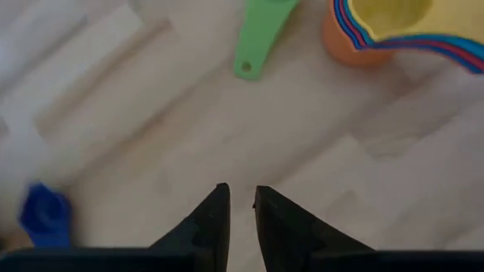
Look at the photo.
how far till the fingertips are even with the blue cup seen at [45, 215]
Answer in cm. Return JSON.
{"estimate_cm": 15.7}
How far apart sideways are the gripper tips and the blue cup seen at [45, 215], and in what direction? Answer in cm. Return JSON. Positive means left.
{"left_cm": 20.6}
